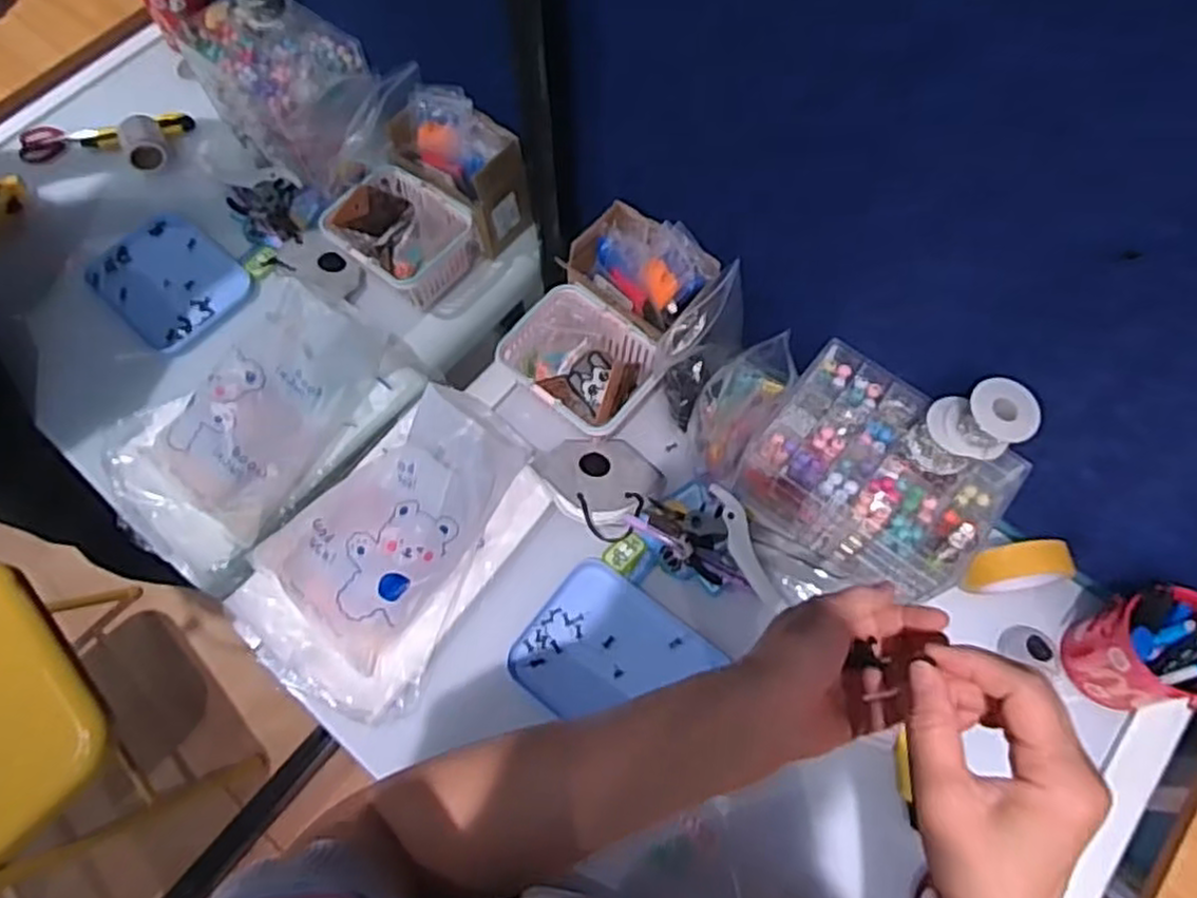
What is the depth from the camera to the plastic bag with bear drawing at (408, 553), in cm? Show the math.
Opposite edges: (275, 677), (519, 436)
True span across the line of sight ≈ 34.5 cm
Span in the image = √((519 - 275)² + (677 - 436)²) = 343 px
Focal length ≈ 770 px
Distance = focal length · true span / span in the image = 770 · 34.5 / 343 = 77.4 cm
